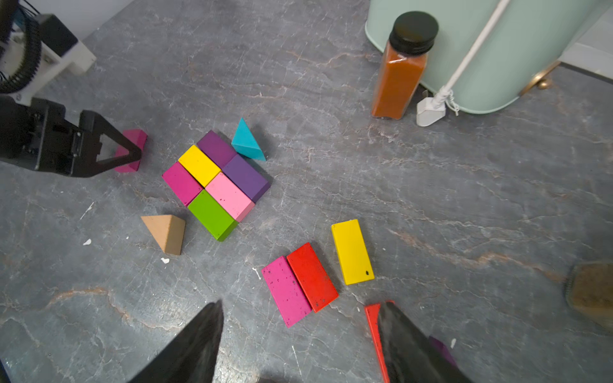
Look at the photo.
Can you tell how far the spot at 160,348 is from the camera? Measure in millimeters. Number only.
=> 230
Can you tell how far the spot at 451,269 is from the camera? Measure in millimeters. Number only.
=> 228
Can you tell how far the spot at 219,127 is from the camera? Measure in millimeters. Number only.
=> 325
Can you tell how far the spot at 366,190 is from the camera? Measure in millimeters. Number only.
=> 268
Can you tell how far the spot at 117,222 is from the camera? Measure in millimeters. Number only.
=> 287
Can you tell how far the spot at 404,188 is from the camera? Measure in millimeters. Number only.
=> 263
